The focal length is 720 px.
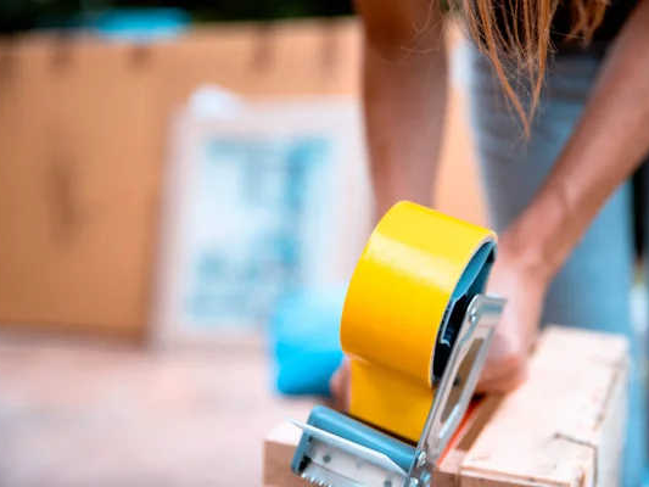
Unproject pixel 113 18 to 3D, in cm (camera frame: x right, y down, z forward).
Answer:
(-72, -77, 246)

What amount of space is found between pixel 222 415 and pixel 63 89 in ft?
4.35

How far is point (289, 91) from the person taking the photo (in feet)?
6.99

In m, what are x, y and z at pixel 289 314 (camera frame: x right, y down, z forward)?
(-0.06, 0.12, 1.19)

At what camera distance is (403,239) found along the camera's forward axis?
41cm

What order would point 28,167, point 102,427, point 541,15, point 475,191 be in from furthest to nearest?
1. point 28,167
2. point 475,191
3. point 102,427
4. point 541,15

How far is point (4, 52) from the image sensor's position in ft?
7.58

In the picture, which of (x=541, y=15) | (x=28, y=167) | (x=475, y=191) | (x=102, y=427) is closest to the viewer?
(x=541, y=15)

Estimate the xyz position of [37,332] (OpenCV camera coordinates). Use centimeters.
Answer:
(-85, 26, 213)

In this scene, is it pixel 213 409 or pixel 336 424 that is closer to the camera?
pixel 336 424

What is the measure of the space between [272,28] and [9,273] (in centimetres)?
109

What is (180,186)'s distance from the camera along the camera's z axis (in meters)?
2.08

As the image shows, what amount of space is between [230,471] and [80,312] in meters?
1.14

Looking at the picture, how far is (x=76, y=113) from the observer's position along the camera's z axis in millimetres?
2247

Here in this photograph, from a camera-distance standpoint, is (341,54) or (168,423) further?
(341,54)

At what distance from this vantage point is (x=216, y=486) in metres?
1.10

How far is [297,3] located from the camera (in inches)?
95.9

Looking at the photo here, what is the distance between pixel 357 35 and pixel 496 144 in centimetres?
144

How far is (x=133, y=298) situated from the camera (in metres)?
2.12

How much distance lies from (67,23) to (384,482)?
240cm

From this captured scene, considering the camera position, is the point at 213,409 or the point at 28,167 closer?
the point at 213,409

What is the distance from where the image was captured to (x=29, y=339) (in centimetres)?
206

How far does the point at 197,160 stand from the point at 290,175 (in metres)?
0.28
